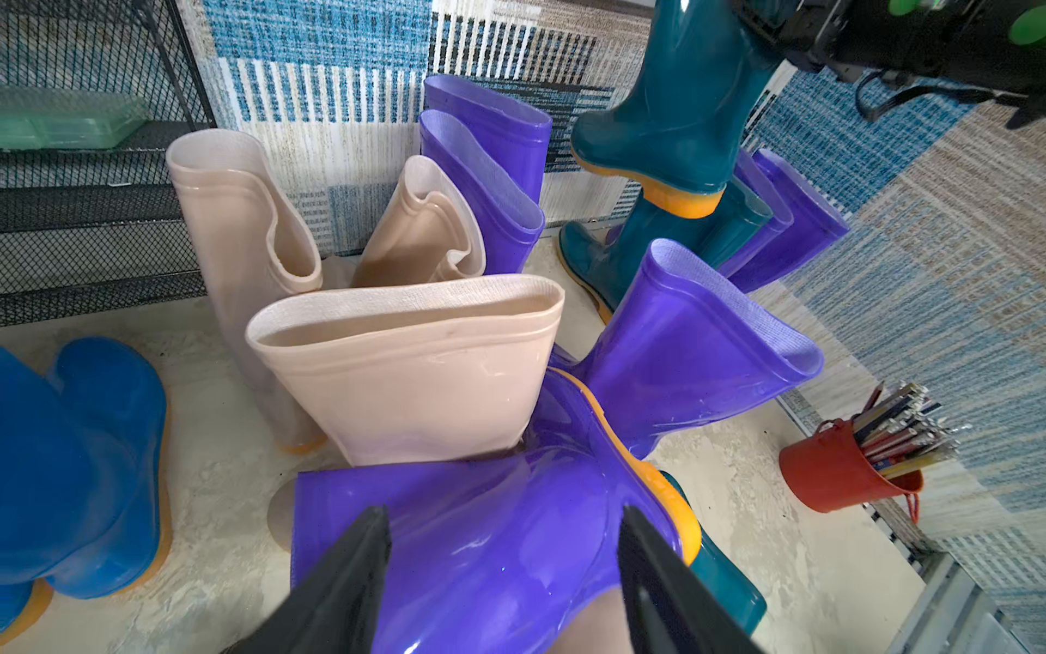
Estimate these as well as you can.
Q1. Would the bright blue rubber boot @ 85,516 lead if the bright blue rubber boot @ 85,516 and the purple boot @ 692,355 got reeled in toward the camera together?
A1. yes

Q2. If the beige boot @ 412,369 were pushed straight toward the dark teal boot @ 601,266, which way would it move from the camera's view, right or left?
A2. right

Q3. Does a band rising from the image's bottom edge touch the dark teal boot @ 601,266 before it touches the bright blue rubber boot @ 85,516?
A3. no

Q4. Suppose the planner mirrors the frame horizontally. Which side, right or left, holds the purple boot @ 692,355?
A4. left

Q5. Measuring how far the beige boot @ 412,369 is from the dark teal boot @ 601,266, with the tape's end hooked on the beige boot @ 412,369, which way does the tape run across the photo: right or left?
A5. right

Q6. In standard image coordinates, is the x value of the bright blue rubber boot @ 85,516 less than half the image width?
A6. yes

